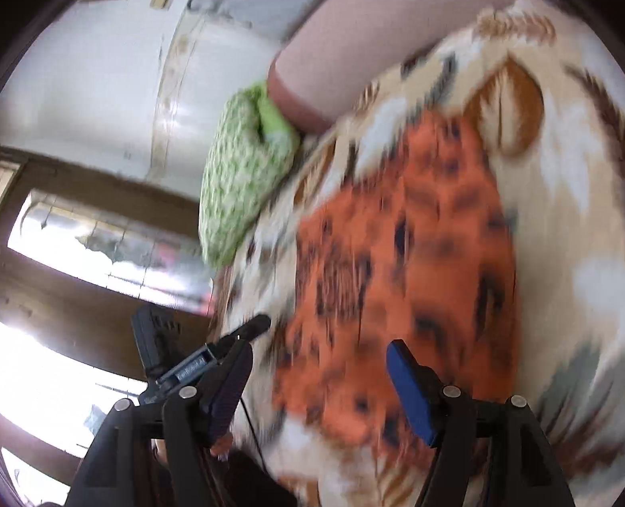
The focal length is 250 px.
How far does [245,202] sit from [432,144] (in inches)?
19.75

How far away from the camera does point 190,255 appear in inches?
44.53

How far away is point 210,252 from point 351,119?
56.3 centimetres

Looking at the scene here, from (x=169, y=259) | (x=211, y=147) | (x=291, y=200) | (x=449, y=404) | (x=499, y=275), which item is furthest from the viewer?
(x=169, y=259)

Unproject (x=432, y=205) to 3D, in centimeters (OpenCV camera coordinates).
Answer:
(8.4, -3.5, 15.6)

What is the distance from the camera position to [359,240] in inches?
8.61

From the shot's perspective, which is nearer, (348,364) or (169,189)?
(348,364)

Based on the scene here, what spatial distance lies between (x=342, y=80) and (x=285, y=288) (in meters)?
0.436

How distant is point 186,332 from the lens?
986mm

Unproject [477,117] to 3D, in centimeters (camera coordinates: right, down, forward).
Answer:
(16.8, -14.7, 18.2)

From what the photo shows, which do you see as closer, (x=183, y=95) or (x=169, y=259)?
(x=183, y=95)

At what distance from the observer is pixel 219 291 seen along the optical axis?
2.749ft

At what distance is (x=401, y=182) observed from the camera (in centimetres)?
19.3

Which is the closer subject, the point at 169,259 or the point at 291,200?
the point at 291,200

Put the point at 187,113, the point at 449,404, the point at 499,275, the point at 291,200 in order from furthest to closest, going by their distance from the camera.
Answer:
the point at 187,113
the point at 291,200
the point at 499,275
the point at 449,404

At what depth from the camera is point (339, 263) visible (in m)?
0.231

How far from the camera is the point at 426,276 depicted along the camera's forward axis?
0.142m

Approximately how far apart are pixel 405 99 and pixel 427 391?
37.2 cm

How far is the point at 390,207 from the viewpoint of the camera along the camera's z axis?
0.196 meters

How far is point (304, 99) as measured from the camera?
0.481m

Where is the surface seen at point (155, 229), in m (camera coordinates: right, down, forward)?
(-0.786, -0.139, 1.051)

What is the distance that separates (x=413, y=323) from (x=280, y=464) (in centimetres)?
30.5

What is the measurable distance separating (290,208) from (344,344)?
378mm
